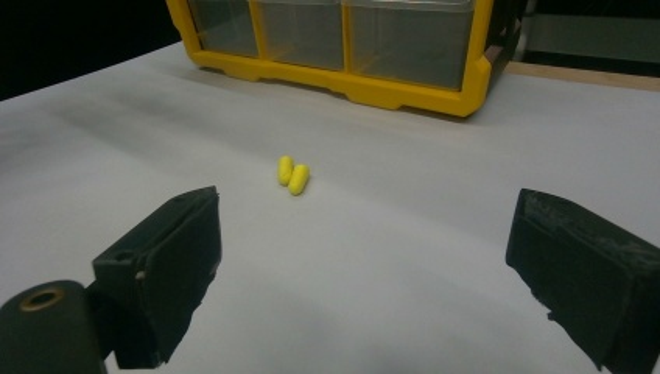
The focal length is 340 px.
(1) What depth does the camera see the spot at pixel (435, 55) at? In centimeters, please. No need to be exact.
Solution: 29
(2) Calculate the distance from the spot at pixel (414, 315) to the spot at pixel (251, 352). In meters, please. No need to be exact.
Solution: 0.08
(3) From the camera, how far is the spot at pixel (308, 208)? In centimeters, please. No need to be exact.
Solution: 23
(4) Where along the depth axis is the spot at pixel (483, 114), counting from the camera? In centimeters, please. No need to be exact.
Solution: 31
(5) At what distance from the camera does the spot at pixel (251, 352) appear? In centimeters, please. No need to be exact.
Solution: 16
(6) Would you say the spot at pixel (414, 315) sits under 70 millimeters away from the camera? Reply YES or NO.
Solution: NO
